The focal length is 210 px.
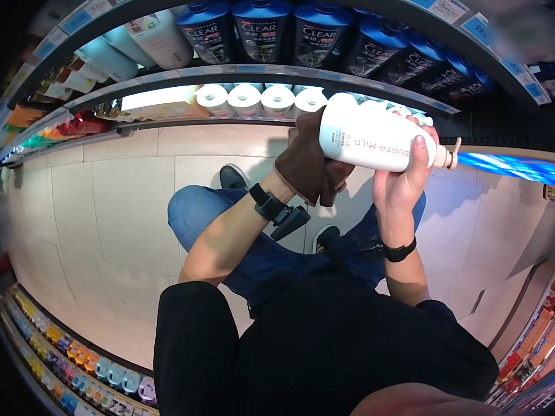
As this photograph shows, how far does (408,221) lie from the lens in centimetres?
28.6

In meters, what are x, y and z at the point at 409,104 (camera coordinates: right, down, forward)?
(0.353, -0.286, 0.447)

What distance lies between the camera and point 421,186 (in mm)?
248

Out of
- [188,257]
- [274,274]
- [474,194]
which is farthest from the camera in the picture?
[474,194]

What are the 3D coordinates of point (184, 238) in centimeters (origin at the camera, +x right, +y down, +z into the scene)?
(-17.6, 5.7, 37.2)

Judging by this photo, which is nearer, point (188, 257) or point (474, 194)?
point (188, 257)

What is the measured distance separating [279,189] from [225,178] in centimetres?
54.4

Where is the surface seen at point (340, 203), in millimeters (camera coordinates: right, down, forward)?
(273, -19, 902)

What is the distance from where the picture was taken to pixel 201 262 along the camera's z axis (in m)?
0.33

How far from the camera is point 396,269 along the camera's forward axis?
1.172ft

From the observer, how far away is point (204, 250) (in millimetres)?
330

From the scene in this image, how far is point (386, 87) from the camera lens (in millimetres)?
379

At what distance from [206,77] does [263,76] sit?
0.444 feet

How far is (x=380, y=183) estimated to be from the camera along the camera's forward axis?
0.989 feet

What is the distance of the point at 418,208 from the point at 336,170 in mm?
410

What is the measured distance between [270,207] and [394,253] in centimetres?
23.1

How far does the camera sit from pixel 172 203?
38.1cm

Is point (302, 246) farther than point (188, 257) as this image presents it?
Yes

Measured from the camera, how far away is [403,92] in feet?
1.24

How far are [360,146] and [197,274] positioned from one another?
1.033 feet

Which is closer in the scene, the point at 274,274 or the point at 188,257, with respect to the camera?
the point at 188,257

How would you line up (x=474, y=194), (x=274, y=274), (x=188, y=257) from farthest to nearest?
(x=474, y=194)
(x=274, y=274)
(x=188, y=257)

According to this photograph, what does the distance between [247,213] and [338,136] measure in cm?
17.4
